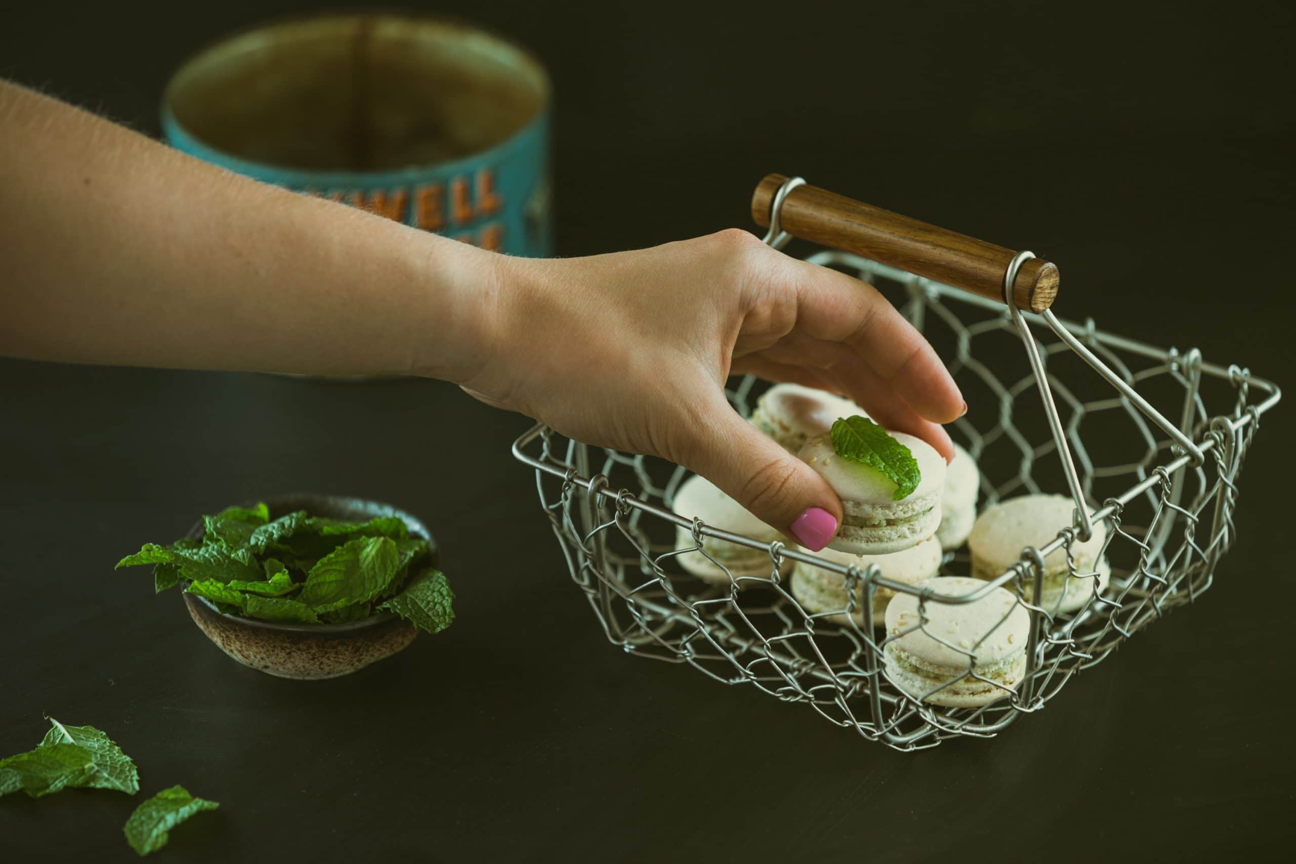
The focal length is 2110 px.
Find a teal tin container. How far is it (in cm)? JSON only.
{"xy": [380, 122], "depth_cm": 87.9}
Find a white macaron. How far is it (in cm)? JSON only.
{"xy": [835, 584], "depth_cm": 63.3}
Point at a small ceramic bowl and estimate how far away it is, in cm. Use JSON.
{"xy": [311, 638], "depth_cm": 60.7}
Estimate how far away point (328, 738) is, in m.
0.611
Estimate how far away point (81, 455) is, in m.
0.744
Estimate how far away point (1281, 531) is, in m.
0.694
